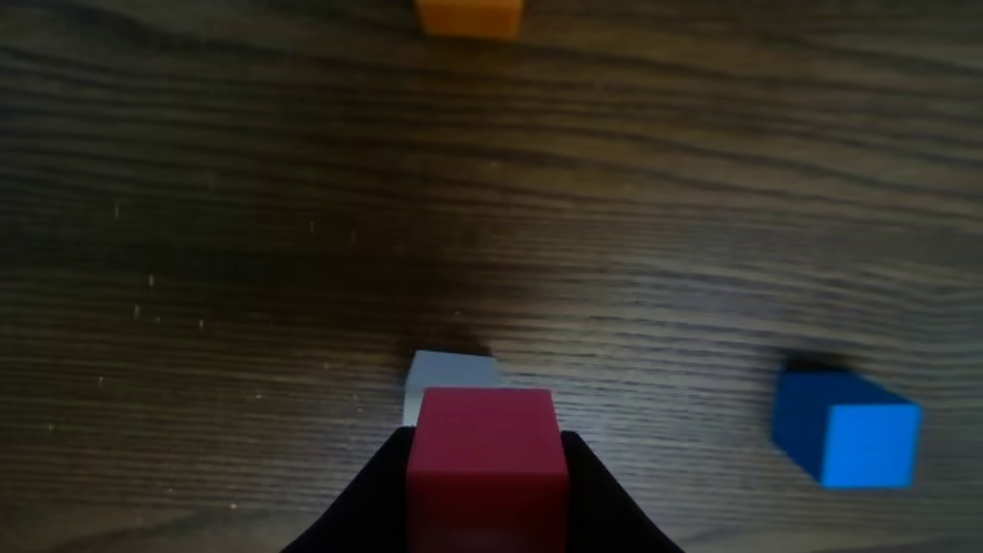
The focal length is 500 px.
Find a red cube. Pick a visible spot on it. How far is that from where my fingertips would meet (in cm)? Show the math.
Where the fingertips would meet: pixel (481, 462), depth ≈ 9.6 cm
Red cube: pixel (486, 473), depth ≈ 7.6 cm
Ahead = object depth - fingertip depth = 7.6 - 9.6 = -2.0 cm
Right of the fingertips ≈ 0.1 cm
Down from the fingertips ≈ -0.6 cm
Total distance = √(ahead² + right² + down²) = √((-2.0)² + 0.1² + (-0.6)²) = 2.1 cm
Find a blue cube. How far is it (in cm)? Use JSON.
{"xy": [845, 424], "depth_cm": 14.2}
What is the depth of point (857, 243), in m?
0.16
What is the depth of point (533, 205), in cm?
15.6
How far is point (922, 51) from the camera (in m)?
0.15
